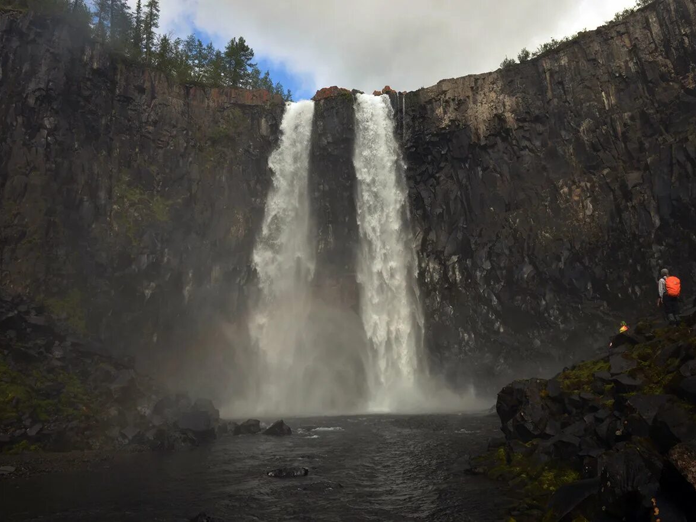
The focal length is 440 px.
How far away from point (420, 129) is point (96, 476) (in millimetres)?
36693

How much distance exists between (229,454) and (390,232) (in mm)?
27140

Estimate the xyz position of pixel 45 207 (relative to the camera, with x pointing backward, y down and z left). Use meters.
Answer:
(-32.15, -3.84, 21.57)

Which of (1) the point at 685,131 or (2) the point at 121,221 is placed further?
(2) the point at 121,221

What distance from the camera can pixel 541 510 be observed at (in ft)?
31.8

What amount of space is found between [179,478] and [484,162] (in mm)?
33878

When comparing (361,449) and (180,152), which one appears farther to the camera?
(180,152)

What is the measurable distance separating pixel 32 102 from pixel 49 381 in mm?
21596

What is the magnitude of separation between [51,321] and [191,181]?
16.9 meters

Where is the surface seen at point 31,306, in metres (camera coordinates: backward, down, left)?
(-28.83, 2.90, 20.23)

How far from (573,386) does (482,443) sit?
4.76 metres

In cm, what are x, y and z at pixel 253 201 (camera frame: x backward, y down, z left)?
(-4284, -575, 907)

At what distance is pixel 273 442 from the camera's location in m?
20.8

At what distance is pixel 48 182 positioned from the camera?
32.7 m

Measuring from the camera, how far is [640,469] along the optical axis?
774 centimetres

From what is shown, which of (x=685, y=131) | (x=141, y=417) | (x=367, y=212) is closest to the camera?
(x=141, y=417)

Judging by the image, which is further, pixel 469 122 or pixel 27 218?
pixel 469 122

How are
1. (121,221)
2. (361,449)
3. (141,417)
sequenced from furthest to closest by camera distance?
(121,221) → (141,417) → (361,449)

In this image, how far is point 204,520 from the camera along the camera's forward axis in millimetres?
10175

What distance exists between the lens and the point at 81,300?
3238 centimetres

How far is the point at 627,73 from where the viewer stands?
112 feet

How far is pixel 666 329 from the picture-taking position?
1526cm

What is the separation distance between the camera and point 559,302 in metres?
33.3
